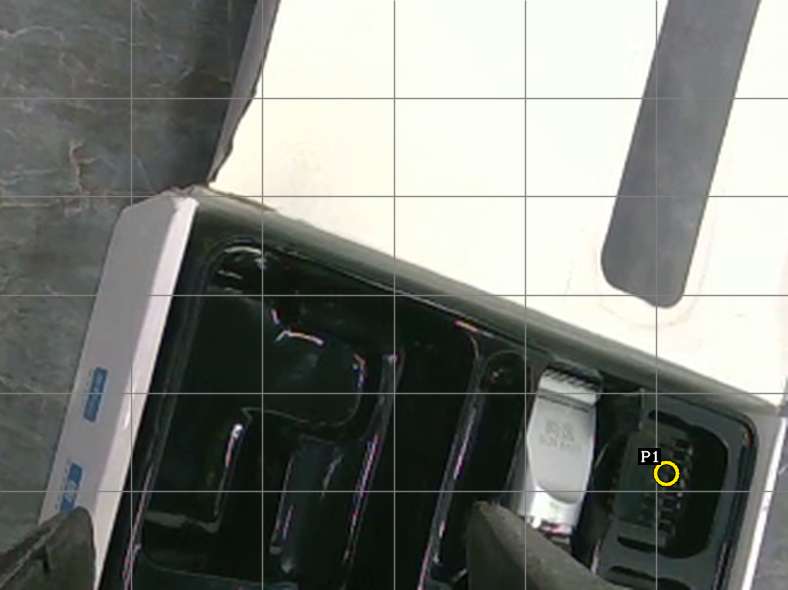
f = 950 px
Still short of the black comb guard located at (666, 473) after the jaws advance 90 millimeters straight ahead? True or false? True
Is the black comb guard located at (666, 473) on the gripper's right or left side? Right, judging by the image.
